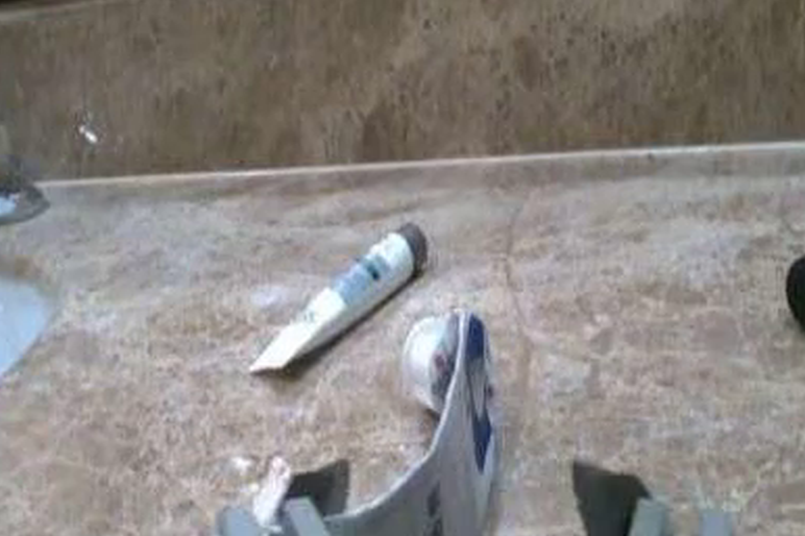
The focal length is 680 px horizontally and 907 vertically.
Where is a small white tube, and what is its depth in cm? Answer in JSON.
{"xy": [340, 299], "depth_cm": 35.1}
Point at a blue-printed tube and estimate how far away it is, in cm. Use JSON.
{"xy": [461, 397], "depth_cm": 22.5}
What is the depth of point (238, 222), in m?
0.507
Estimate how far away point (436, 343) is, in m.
0.270
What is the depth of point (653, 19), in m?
0.482
